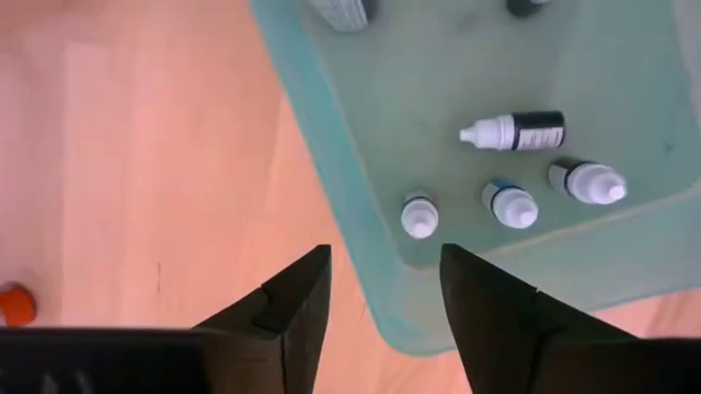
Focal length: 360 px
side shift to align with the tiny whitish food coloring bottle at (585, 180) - 9.1 centimeters to the right
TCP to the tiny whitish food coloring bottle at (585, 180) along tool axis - 5.1 centimeters
